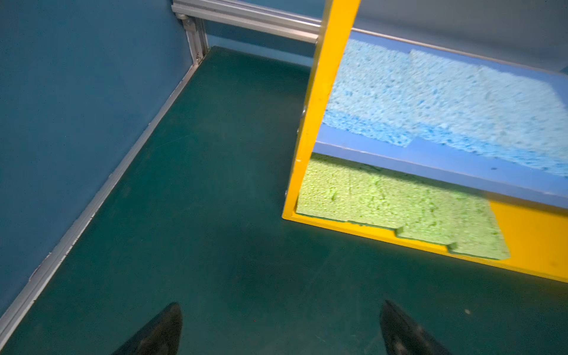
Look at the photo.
The surface at x=322, y=55 is how far from the camera? In cm, please.
Along the camera's viewing axis, the surface at x=322, y=55 is 10.8 centimetres out.
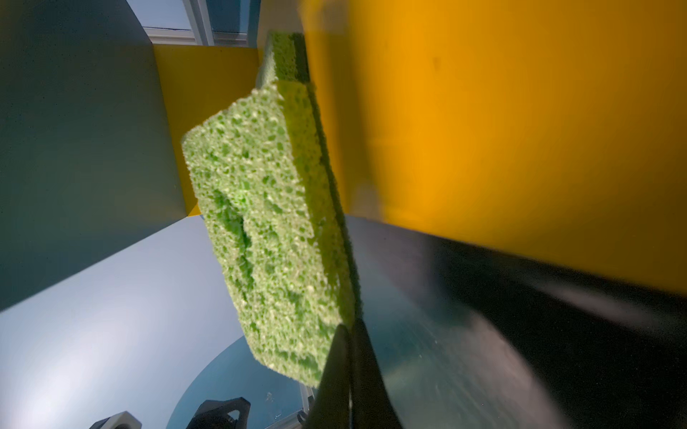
The surface at x=297, y=55 is how far from the camera? In cm, please.
Along the camera's viewing axis, the surface at x=297, y=55 is 15.0 centimetres out.
